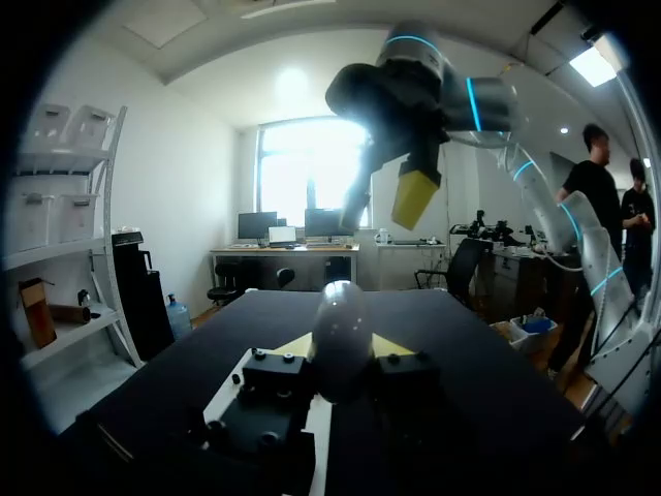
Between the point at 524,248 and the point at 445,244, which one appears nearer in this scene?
the point at 524,248

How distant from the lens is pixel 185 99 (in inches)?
58.17

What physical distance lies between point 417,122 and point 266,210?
315.0 cm

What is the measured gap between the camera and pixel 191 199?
1942mm

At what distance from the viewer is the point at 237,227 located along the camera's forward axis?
2.939 m

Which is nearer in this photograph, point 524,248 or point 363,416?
point 363,416

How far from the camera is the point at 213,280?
7.756 ft

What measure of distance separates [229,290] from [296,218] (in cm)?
151.3

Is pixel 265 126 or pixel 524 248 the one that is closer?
pixel 524 248

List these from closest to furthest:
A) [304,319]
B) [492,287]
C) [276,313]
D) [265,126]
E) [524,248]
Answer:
[304,319] < [276,313] < [524,248] < [492,287] < [265,126]

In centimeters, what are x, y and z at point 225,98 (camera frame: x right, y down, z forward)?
(-136.0, -183.0, 183.1)

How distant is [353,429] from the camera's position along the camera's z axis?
186 millimetres

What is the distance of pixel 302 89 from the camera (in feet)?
6.485

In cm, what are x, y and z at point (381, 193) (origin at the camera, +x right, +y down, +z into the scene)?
(56.0, -79.7, 283.3)

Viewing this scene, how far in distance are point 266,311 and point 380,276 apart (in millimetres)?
2088

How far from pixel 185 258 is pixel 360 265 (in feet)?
6.920

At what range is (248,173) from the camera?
2901mm

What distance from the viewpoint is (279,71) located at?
1.581 m

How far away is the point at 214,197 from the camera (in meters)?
2.364

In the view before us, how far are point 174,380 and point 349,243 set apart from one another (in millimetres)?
2493

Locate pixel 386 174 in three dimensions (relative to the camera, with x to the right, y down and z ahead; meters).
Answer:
(0.635, -1.072, 2.788)

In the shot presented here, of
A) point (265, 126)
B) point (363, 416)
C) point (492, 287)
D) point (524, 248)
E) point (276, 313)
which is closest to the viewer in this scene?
point (363, 416)

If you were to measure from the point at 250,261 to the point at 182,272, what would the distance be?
869mm
